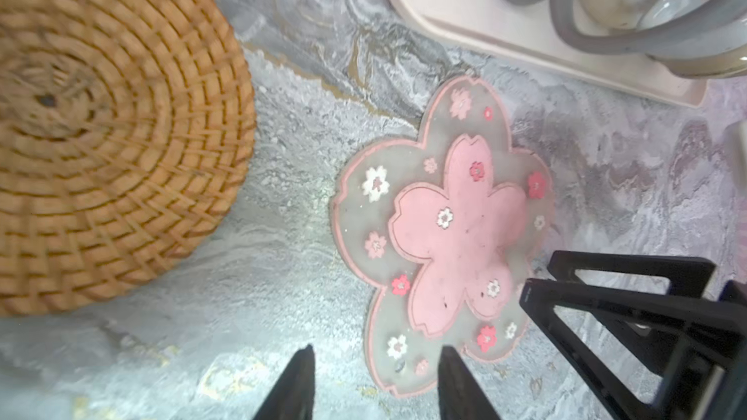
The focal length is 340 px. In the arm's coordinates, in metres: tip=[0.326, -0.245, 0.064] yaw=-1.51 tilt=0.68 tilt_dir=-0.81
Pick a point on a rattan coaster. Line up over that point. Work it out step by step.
Rattan coaster: at (57, 97)
Spot straight below the gripper: (306, 299)
Gap right in the picture ≈ -0.073 m
Gap up in the picture ≈ 0.071 m
Picture right, in the arm's axes = (cos(yaw), sin(yaw)) = (cos(-1.51), sin(-1.51)) = (0.061, -0.998)
Picture up, in the arm's axes = (-sin(yaw), cos(yaw)) = (0.998, 0.061)
Move = gap right · picture right + gap up · picture up = -0.073 · (0.061, -0.998) + 0.071 · (0.998, 0.061) = (0.066, 0.077) m
Goal = tip + move = (0.326, -0.245) + (0.066, 0.077) = (0.392, -0.168) m
Length of the move = √(0.066² + 0.077²) = 0.101 m
Already lined up (within 0.02 m)? 0.101 ≥ 0.02, so no
